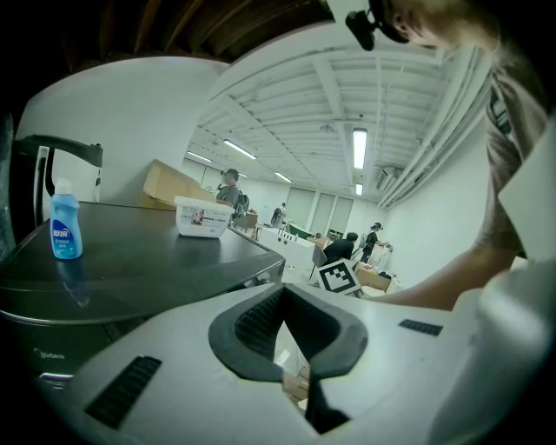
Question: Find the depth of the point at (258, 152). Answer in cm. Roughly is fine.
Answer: Approximately 408 centimetres.

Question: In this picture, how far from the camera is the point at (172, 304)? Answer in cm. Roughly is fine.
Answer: Maybe 11 centimetres.

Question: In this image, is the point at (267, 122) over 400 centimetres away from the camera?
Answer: no

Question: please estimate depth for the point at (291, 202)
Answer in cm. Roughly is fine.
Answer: It's 475 centimetres away.

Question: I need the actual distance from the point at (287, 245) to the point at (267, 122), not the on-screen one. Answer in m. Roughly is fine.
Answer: approx 2.88 metres

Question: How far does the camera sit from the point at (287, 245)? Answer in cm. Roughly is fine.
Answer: I'd say 326 centimetres.

